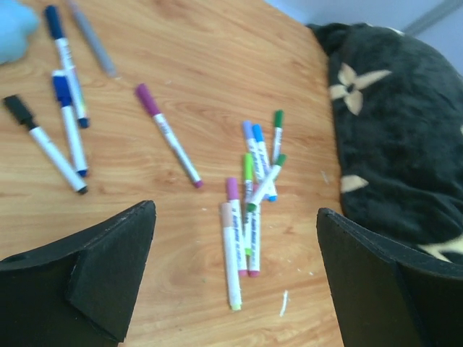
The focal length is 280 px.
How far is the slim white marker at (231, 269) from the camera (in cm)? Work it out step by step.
Real span ≈ 12.3 cm
Edge pixels: (224, 203), (236, 310)
Span in the image = √((236 - 224)² + (310 - 203)²) = 108 px
Distance = focal length · real span / span in the image = 280 · 12.3 / 108 = 31.9 cm
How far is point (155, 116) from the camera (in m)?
0.333
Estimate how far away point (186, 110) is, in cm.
37.4
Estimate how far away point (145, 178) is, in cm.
30.7
